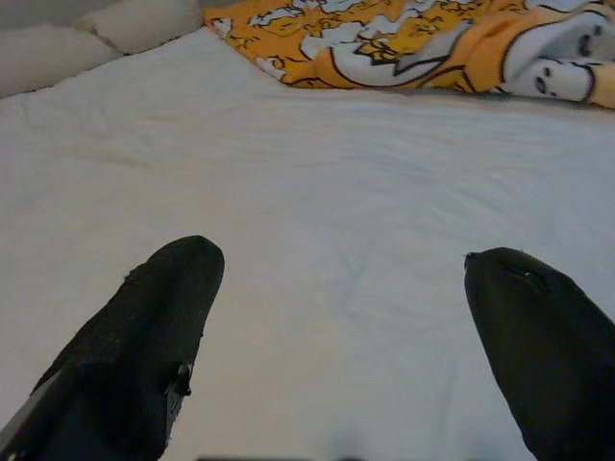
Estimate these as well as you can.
relative depth the spot at (285, 98) wrt the spot at (408, 145) (millimetres) ... 163
nearer to lens (the spot at (295, 208) / the spot at (292, 137)) ... spot at (295, 208)
depth of the spot at (407, 358) (millimetres) ... 287
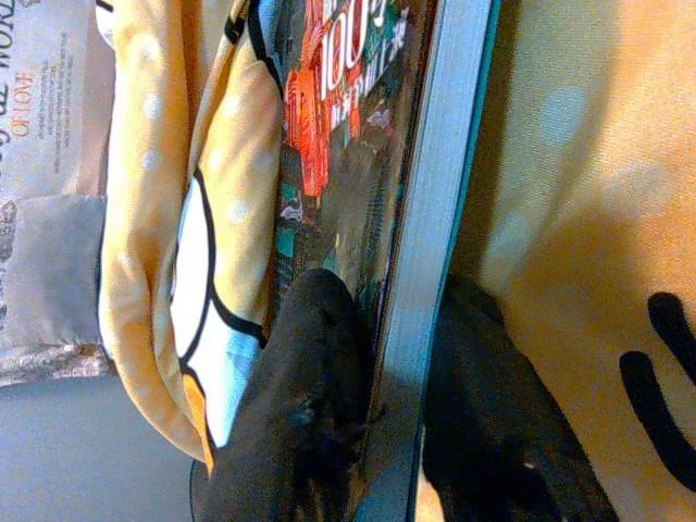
nearer to lens (the spot at (322, 141) / the spot at (183, 99)) ... spot at (322, 141)
depth of the spot at (117, 221) (millimetres) ... 250
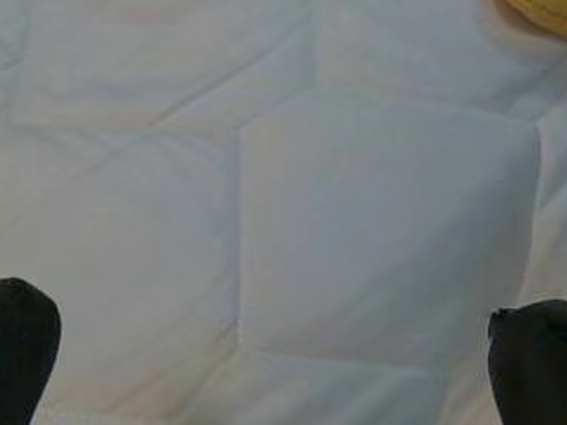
nearer to lens (the spot at (144, 257) / the spot at (533, 271)) ... spot at (144, 257)
depth of the spot at (554, 108) (millimetres) ... 304
